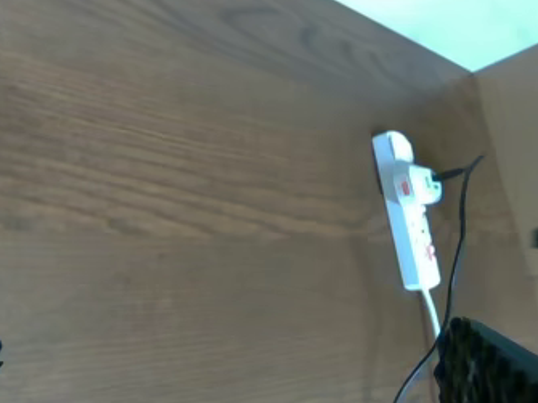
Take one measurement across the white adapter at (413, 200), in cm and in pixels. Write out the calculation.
Physical size ≈ 20.2 cm
Edge pixels: (398, 134), (434, 286)
Size in the image = √((434 − 398)² + (286 − 134)²) = 156 px
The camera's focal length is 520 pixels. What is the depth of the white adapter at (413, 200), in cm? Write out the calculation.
Distance = focal length × physical size / size in the image = 520 × 20.2 / 156 = 67.3 cm
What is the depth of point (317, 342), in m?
0.520
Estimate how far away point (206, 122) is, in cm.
50.8
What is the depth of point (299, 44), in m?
0.666
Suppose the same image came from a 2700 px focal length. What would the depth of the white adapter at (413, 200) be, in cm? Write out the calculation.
Distance = focal length × physical size / size in the image = 2700 × 20.2 / 156 = 349.6 cm
